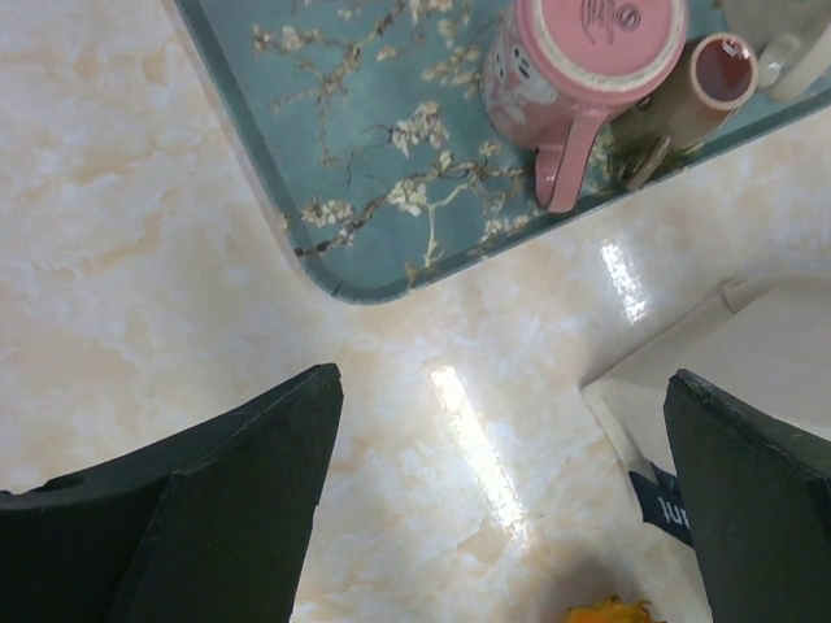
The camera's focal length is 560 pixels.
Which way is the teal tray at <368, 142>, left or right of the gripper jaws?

left

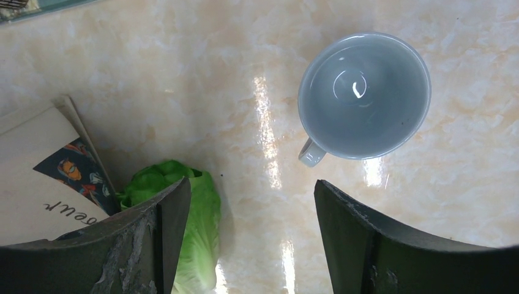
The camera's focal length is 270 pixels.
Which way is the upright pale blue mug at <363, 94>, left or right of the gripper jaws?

right

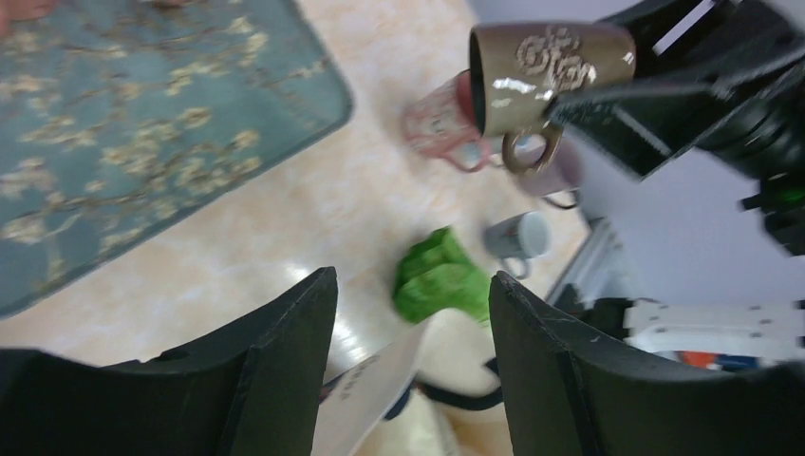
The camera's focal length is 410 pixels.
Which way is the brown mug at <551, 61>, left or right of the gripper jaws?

right

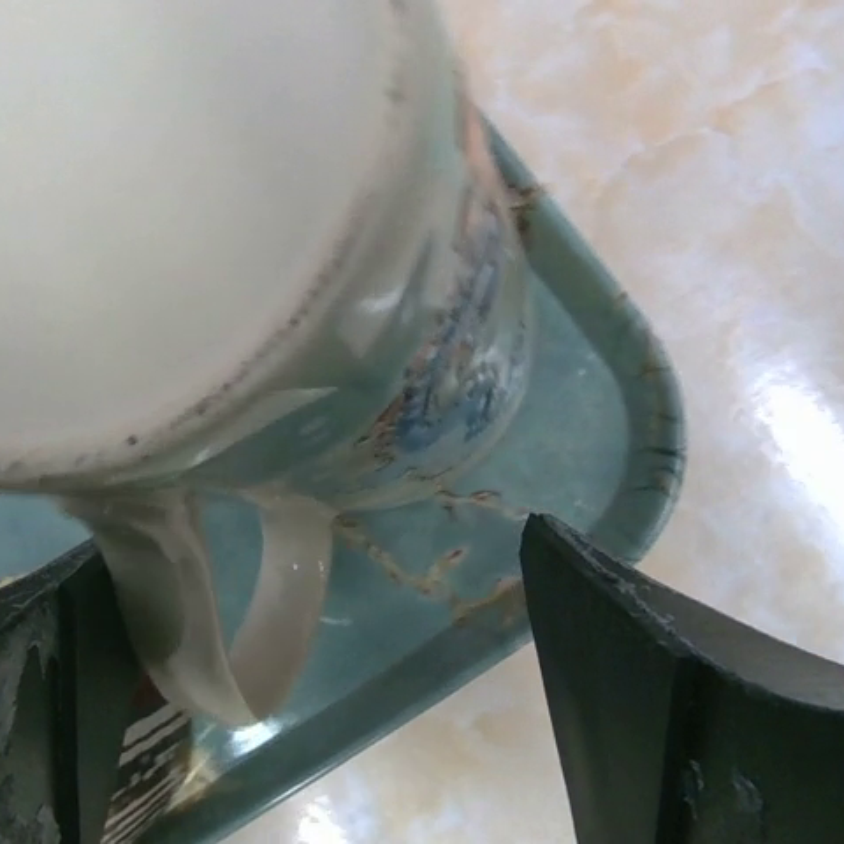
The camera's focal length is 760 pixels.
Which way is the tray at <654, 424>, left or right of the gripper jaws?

right

